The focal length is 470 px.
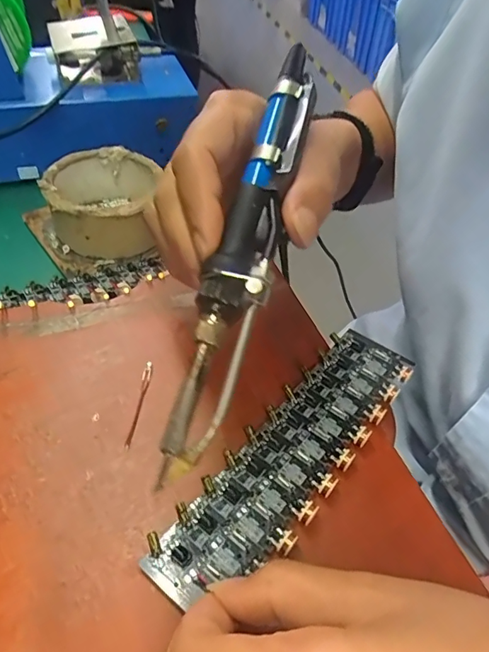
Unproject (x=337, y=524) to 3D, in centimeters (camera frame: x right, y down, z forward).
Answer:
(4.1, 8.7, 20.6)

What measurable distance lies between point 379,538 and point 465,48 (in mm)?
234

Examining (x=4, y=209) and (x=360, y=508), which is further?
(x=4, y=209)

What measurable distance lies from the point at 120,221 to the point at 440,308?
21.5 cm

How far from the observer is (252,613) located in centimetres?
15.3

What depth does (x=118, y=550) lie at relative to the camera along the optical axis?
0.189m

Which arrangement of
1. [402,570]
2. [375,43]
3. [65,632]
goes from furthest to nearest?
[375,43], [402,570], [65,632]

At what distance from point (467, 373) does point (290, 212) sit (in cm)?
12.4

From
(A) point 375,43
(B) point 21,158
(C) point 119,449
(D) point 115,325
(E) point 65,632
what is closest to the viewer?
(E) point 65,632

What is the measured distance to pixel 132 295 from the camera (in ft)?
0.926

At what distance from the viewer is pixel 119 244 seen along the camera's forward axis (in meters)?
0.338

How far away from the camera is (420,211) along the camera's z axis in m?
0.256

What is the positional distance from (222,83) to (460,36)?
0.932 feet

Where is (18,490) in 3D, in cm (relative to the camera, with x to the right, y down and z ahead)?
(-9.6, 7.0, 20.1)

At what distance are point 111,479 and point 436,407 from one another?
0.177 m

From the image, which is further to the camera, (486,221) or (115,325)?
(115,325)

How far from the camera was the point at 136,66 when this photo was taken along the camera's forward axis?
410 mm

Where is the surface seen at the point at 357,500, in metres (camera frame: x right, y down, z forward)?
(0.051, 0.079, 0.213)

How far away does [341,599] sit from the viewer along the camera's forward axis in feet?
0.460

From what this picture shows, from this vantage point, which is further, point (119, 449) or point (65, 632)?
point (119, 449)

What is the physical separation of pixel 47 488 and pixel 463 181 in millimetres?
242

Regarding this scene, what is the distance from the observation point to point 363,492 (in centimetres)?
21.5

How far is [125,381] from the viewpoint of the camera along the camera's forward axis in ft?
0.793
